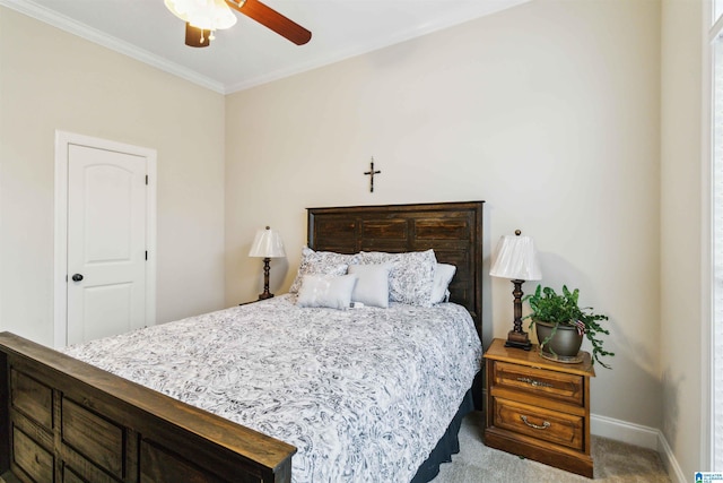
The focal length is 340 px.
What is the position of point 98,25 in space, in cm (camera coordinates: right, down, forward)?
(-224, -184, 294)

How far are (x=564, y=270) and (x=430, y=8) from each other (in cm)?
224

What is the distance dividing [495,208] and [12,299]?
3.75 meters

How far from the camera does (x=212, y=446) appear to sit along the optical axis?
2.64 ft

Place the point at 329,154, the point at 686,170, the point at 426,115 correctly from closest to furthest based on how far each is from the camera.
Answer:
1. the point at 686,170
2. the point at 426,115
3. the point at 329,154

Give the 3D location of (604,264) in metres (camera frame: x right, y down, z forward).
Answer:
(1.63, 0.15, 2.31)

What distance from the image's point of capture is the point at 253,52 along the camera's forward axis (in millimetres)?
3371

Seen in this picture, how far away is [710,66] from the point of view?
1.45 m

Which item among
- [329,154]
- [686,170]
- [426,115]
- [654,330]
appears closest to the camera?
[686,170]

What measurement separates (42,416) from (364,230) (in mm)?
2330

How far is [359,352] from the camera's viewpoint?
4.94ft

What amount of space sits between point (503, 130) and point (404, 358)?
6.45ft

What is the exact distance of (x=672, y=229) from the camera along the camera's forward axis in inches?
75.7

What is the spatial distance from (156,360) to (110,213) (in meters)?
2.43

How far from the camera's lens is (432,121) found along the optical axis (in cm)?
291

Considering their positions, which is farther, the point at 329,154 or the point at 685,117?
the point at 329,154

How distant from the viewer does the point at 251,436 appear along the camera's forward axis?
816 mm

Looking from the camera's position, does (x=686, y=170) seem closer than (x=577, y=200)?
Yes

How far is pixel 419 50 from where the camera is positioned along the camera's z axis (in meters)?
2.97

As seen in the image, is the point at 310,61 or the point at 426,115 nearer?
the point at 426,115

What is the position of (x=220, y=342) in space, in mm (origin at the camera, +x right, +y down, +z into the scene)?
(-680, 486, 1663)

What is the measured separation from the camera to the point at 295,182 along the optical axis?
12.1 feet

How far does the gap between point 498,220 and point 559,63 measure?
1.17 metres
